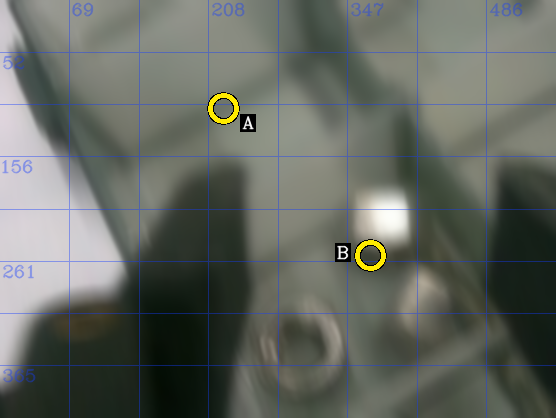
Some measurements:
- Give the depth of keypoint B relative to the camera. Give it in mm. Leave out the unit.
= 151
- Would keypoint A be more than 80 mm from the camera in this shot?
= Yes
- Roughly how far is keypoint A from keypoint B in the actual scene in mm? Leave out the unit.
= 62
